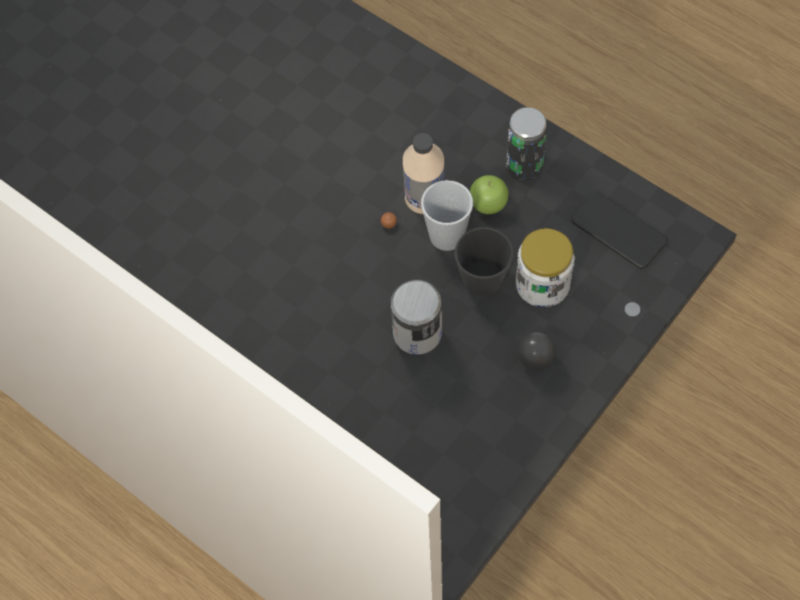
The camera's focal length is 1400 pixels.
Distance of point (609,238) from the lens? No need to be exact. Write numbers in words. Two hundred twenty-one centimetres
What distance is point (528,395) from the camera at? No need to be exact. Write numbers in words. Two hundred ten centimetres
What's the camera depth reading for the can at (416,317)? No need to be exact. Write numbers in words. Two hundred four centimetres
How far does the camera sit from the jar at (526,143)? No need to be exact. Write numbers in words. Two hundred seventeen centimetres
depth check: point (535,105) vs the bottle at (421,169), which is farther Point (535,105)
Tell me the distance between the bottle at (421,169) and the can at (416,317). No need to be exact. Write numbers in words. Twenty-five centimetres
